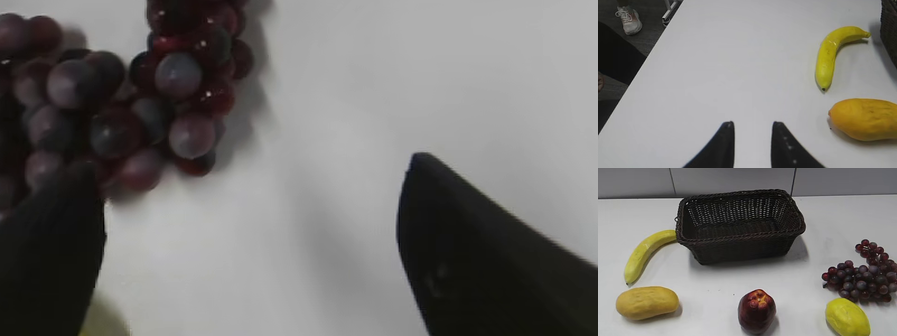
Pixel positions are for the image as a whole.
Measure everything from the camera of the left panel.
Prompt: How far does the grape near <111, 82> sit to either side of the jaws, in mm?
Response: About 53mm to the left.

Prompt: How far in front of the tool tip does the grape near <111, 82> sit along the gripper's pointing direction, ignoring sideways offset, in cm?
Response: 9.7cm.

